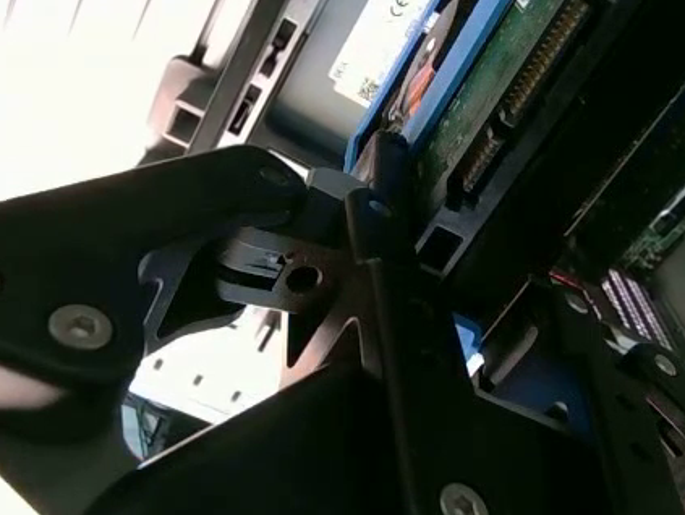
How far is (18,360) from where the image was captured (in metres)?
0.068

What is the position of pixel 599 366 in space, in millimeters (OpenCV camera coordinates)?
(41, 18, 100)

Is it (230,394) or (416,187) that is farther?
(230,394)

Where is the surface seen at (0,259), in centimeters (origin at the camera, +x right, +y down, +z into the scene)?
(-3.9, 0.0, 7.7)

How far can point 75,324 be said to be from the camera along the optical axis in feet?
0.241

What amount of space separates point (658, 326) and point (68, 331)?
1.493ft

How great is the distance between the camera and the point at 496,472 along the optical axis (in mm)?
72

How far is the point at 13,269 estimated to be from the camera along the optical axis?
0.076m

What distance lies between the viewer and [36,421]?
0.072 metres

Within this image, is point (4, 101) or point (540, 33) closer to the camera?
point (540, 33)

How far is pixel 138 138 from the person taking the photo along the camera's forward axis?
0.494 metres

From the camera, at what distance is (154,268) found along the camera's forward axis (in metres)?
0.093

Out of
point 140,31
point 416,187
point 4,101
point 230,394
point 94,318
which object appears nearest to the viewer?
point 94,318

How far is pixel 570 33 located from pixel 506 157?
0.024 meters

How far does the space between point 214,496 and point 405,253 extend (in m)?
0.054

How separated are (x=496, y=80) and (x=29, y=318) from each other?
9.0 cm

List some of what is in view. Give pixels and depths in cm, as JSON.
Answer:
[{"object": "disk", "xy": [525, 70], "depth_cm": 11.1}]

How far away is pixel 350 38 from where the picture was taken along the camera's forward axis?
0.286m
